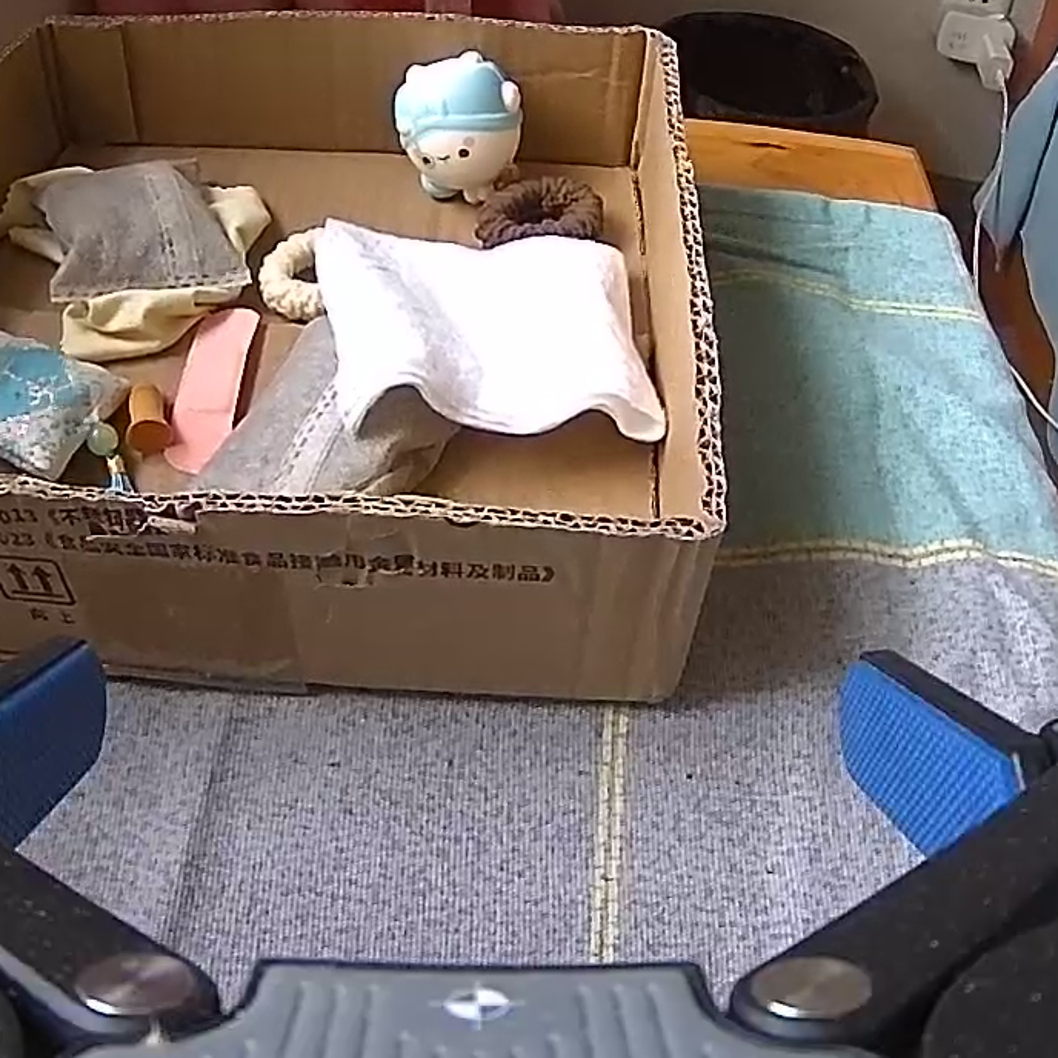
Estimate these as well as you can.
- Which side of the image would the white cloth at [486, 317] move toward on its way to the patterned blue sachet, the left or the right?
[1] right
[2] left
- 2
- quick one: does the brown scrunchie move right or left to get to the grey pouch?
[1] left
[2] right
- 1
- The dark bin at [771, 71] is where the brown scrunchie needs to go. Does it have to move closer to the camera or farther from the camera?
[1] closer
[2] farther
- 2
